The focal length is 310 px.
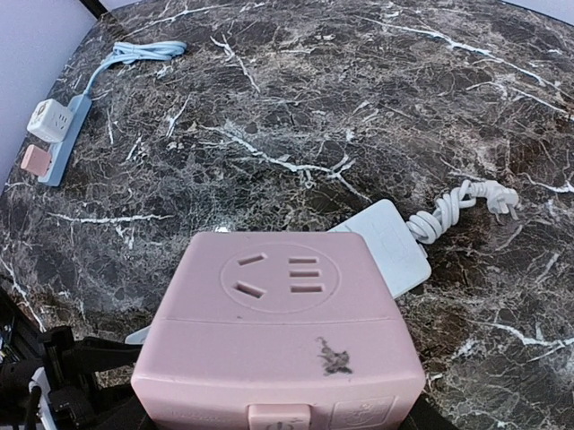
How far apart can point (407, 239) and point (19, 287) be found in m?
0.599

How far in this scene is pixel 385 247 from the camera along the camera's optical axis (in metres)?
0.245

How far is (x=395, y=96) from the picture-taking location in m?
0.316

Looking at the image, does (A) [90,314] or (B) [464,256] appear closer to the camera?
(B) [464,256]

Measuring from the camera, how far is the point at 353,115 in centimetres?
32.3

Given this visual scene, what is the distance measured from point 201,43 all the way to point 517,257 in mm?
516

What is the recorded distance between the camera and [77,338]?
336 mm

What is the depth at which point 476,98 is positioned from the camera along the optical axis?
28.9 centimetres

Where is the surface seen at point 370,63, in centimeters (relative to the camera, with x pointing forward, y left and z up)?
(33.8, -11.4, 18.9)

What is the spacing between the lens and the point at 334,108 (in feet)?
1.087

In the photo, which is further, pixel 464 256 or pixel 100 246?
pixel 100 246

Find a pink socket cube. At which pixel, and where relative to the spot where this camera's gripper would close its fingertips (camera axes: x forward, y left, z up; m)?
(279, 340), offset (-0.035, 0.000, 0.027)

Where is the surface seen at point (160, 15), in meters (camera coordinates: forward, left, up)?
(0.504, 0.240, 0.408)

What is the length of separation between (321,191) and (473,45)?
11.69 inches

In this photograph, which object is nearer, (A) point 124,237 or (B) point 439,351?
(B) point 439,351

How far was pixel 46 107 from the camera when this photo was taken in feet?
1.233

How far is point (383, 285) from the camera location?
0.077m

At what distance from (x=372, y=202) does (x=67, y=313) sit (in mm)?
425
